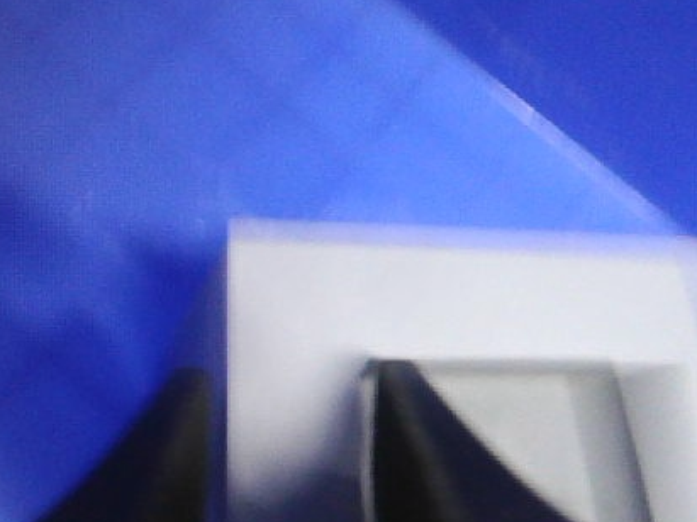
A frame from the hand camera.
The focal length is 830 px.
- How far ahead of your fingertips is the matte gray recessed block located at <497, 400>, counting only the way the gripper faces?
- 3.2 cm
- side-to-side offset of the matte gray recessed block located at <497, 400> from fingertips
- Right: 3.9 cm
